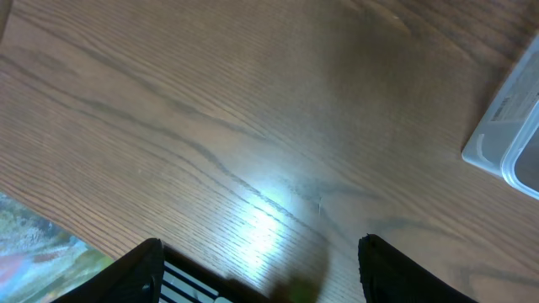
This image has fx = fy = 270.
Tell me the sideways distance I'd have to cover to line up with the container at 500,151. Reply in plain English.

Estimate: 19.7 centimetres to the right.

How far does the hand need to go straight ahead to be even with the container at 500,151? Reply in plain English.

About 13.8 centimetres.

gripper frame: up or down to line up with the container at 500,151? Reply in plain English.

Move the gripper down.

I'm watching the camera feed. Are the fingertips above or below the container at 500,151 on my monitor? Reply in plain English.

The fingertips appear below the container at 500,151 in the picture.

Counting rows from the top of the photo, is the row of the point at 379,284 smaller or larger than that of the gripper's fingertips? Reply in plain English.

The row number is larger for the point at 379,284.

